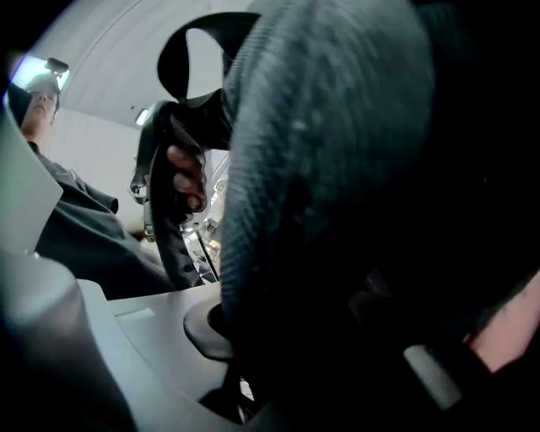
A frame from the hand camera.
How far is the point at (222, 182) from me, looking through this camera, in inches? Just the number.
134.2
